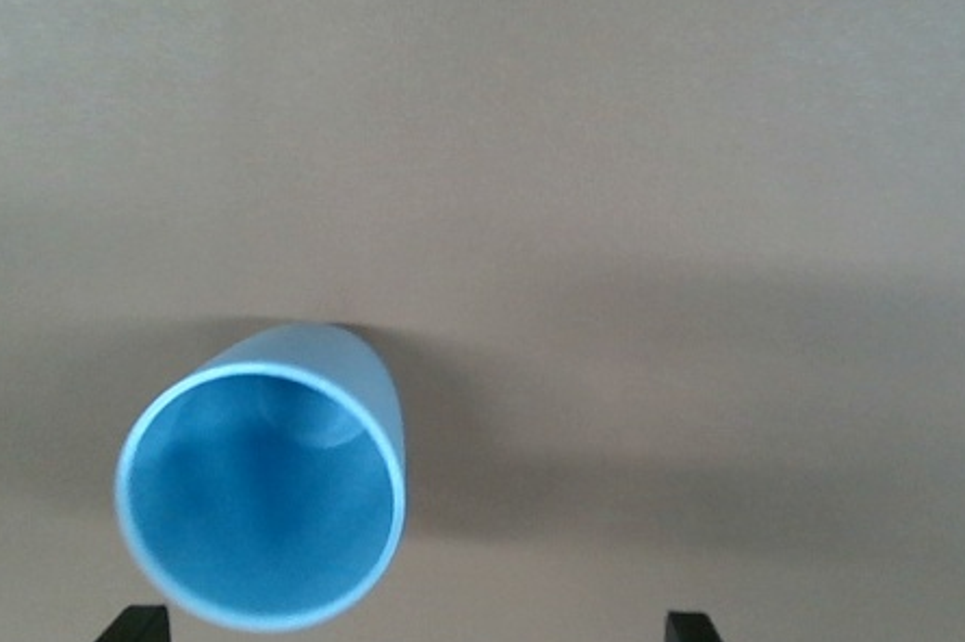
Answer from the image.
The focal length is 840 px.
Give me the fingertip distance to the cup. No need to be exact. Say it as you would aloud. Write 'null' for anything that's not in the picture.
Fifteen centimetres.

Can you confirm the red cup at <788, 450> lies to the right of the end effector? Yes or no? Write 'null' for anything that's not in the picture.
null

